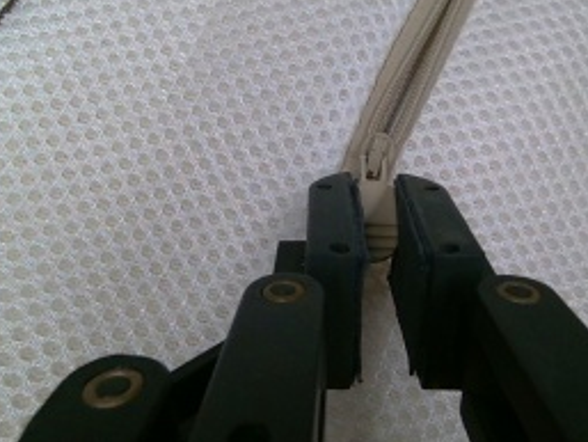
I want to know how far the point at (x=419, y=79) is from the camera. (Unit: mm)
Looks like 126 mm.
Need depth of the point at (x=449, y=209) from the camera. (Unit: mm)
Depth: 86 mm.
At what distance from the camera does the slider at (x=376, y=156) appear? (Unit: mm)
Its depth is about 116 mm.
